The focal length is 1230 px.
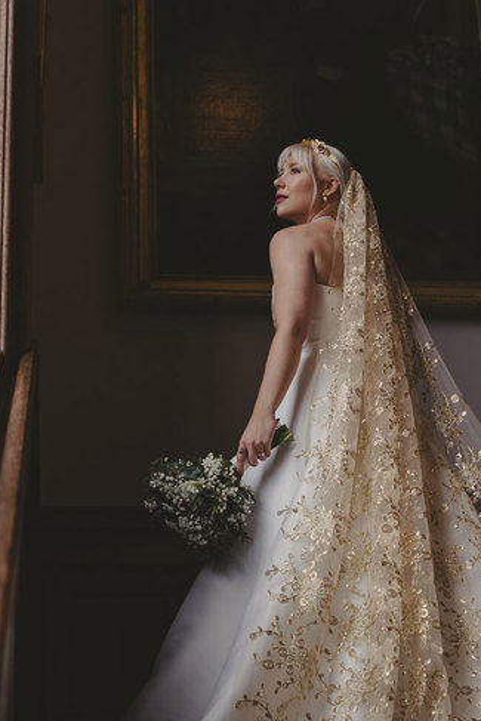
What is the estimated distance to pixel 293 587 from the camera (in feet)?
9.90

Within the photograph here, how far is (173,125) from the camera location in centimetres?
581

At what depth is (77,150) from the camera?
227 inches

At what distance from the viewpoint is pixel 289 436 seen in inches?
143

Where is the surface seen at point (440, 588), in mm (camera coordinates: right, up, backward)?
(518, -591, -3141)

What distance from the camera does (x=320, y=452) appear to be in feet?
11.2

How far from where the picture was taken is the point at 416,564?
3.10m

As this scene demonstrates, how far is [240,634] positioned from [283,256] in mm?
1375

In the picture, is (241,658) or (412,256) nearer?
(241,658)

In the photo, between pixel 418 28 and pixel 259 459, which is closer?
pixel 259 459

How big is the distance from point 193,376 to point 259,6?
1.95 m

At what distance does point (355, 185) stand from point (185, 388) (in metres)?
1.60

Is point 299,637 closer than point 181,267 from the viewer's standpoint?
Yes

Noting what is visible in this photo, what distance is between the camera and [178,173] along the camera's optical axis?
18.8 ft

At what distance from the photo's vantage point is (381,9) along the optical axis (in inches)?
246

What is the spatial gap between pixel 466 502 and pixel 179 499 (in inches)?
33.0

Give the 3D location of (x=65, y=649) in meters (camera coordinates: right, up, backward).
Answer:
(-0.66, -1.09, -4.63)

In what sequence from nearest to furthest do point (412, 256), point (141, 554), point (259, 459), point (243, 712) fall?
point (243, 712) → point (259, 459) → point (141, 554) → point (412, 256)

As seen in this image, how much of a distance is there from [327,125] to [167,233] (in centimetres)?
98

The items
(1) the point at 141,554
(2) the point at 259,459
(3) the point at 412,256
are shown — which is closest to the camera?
(2) the point at 259,459

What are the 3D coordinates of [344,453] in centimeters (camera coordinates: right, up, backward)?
(29, -26, -337)

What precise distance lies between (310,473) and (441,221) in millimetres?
2808

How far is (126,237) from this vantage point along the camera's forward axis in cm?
557
